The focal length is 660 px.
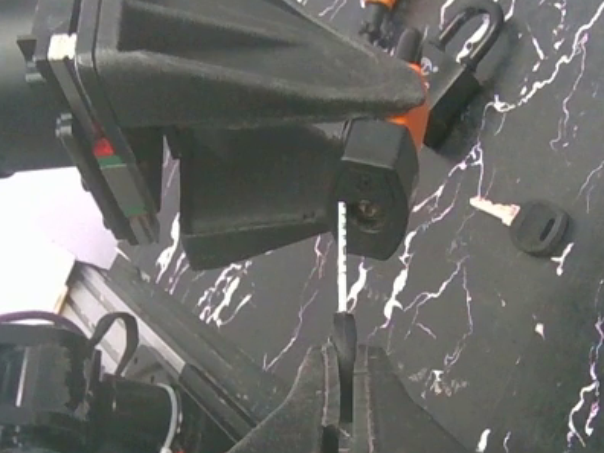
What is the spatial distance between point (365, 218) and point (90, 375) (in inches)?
11.79

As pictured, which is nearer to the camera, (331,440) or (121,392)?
(331,440)

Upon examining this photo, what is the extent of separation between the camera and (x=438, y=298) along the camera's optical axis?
1.132ft

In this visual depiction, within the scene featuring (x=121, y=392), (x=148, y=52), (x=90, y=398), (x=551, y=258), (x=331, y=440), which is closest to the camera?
(x=331, y=440)

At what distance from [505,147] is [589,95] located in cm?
5.0

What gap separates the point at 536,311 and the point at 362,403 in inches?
8.61

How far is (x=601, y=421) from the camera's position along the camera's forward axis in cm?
25.4

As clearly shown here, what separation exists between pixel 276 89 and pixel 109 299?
55.1 centimetres

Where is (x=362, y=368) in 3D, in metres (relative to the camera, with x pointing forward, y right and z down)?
(0.121, 0.011, 0.026)

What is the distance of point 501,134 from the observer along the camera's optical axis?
355 millimetres

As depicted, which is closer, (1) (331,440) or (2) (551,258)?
(1) (331,440)

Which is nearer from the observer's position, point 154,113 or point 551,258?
point 154,113

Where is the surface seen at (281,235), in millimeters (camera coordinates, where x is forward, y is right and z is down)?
(220, -6, 3)

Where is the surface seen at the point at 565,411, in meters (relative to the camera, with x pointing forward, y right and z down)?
(0.268, 0.112, 0.078)

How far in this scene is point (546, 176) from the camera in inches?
12.63

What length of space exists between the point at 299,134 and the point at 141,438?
304mm

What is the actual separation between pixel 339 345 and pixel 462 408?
194 millimetres

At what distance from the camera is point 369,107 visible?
17.5cm

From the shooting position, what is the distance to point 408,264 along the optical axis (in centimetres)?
37.2

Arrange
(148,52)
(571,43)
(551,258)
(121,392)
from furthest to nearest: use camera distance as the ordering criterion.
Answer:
(121,392) > (571,43) > (551,258) > (148,52)

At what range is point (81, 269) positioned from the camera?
2.502 ft

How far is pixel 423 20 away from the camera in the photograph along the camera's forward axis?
1.461 ft

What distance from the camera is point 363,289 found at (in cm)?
39.2
